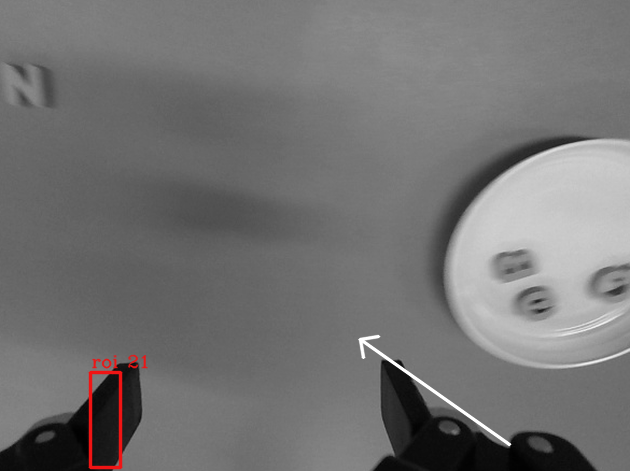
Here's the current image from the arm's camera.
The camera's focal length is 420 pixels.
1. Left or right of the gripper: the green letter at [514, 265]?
Right.
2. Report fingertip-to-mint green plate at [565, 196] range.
30.1 cm.
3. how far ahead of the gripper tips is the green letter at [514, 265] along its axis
18.9 cm.
